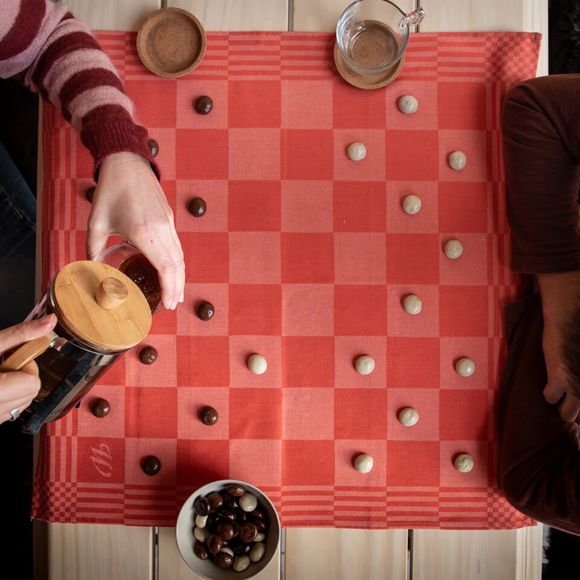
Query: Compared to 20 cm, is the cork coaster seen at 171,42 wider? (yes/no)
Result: no
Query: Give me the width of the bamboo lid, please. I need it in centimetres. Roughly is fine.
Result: 11
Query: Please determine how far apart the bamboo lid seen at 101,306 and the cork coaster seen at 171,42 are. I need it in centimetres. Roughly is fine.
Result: 46
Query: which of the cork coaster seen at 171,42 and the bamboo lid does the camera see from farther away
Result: cork coaster
